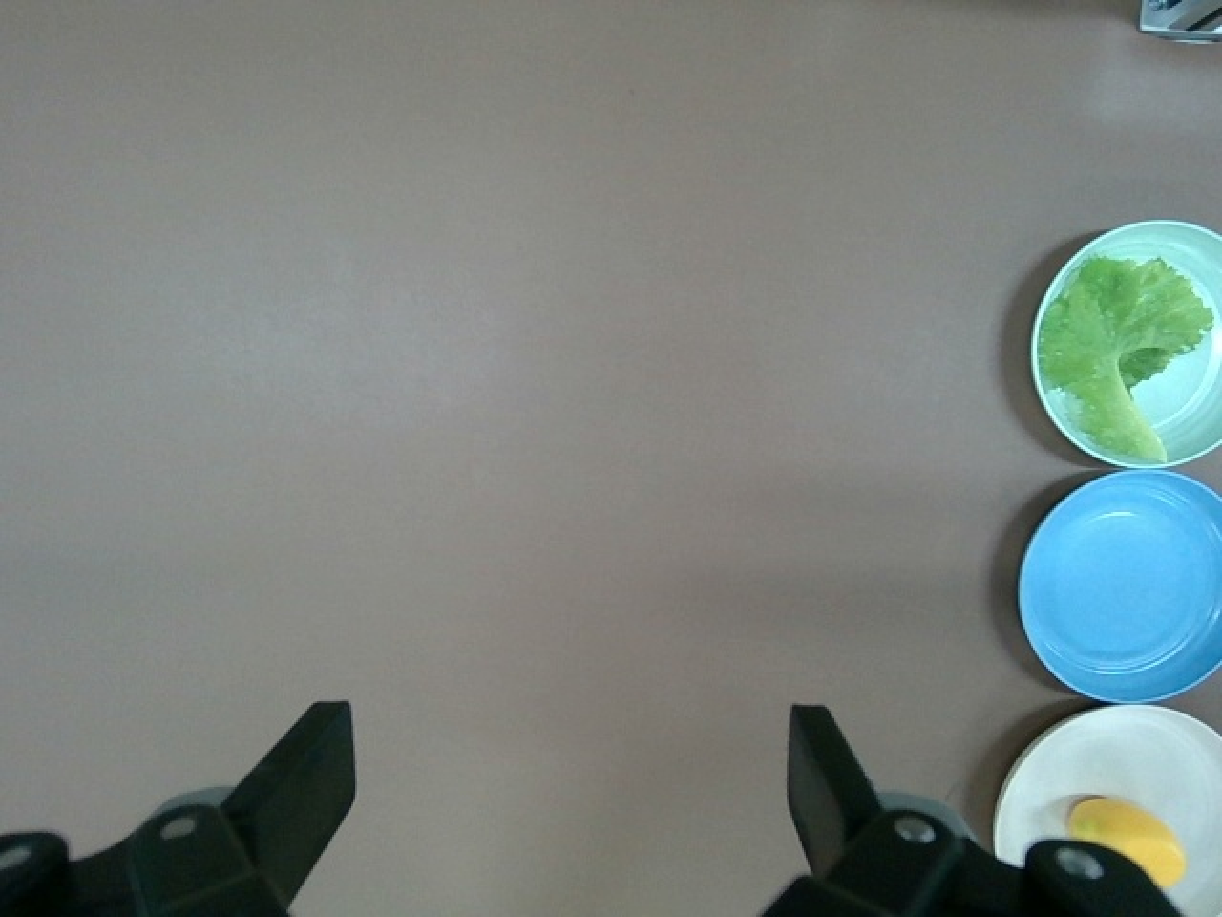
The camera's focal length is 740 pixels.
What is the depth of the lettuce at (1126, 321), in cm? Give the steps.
Actual span ≈ 14.8 cm
Edges: (1088, 436), (1148, 260)
Span in pixels = sqrt((1148 - 1088)^2 + (436 - 260)^2) = 186 px
Distance from the camera = focal length * actual span / span in pixels = 740 * 14.8 / 186 = 58.9 cm
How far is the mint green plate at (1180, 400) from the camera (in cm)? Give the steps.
Actual span ≈ 19.3 cm
Edges: (1126, 226), (1126, 467)
Span in pixels = 467 - 226 = 241 px
Distance from the camera = focal length * actual span / span in pixels = 740 * 19.3 / 241 = 59.3 cm
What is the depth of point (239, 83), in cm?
59.0
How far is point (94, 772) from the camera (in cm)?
64.1
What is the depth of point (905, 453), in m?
0.623
